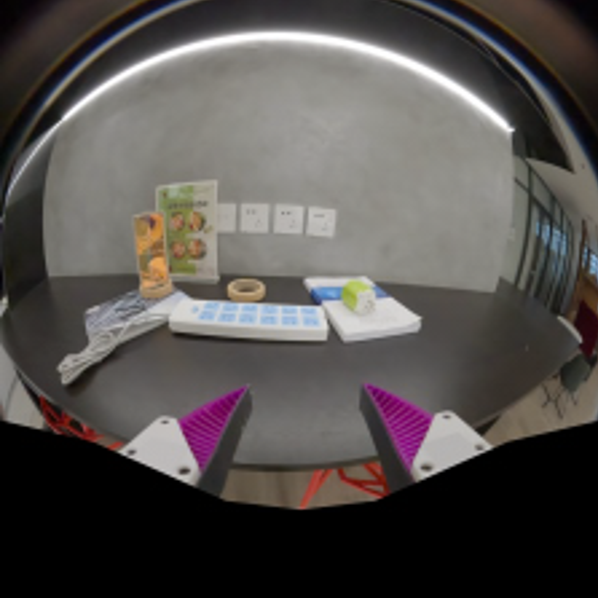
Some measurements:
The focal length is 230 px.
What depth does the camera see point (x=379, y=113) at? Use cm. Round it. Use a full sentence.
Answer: Measured from the camera, point (x=379, y=113) is 55 cm away.
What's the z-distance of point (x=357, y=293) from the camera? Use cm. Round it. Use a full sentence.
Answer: From the lens, point (x=357, y=293) is about 52 cm away.
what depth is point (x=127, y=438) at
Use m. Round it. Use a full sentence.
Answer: Point (x=127, y=438) sits 0.20 m from the camera.
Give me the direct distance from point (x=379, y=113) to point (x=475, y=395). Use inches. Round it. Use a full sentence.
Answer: The distance of point (x=379, y=113) from point (x=475, y=395) is about 33 in.
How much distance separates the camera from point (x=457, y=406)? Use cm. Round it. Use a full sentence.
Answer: From the lens, point (x=457, y=406) is about 30 cm away.
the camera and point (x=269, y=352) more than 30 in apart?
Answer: no
